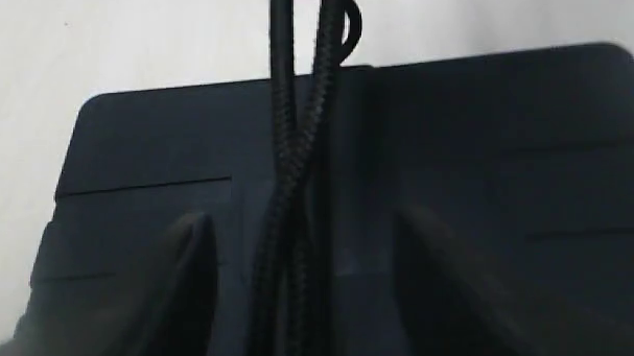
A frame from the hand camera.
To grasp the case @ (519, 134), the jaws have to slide right.
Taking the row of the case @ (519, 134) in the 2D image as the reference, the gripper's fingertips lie below it.
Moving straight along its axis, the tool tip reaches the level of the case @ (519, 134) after 9.6 cm.
